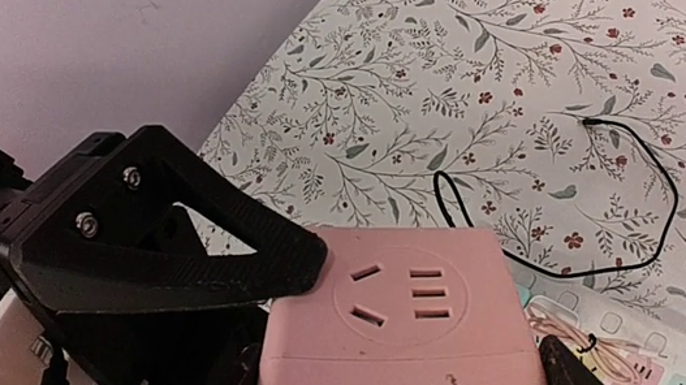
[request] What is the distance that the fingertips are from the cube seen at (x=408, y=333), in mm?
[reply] 15 mm
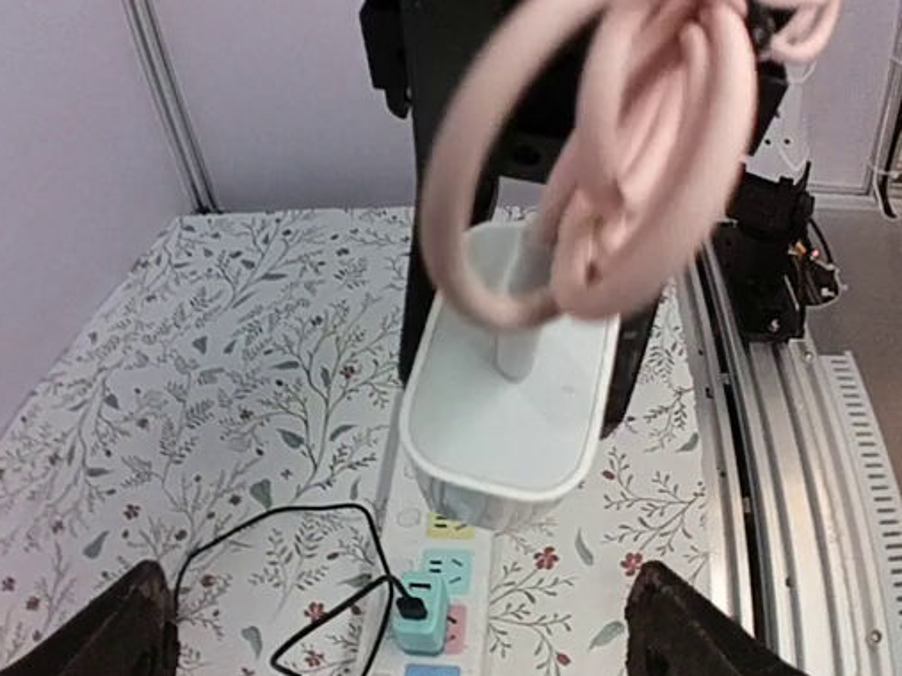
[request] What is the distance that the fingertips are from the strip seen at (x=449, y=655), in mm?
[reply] 290 mm
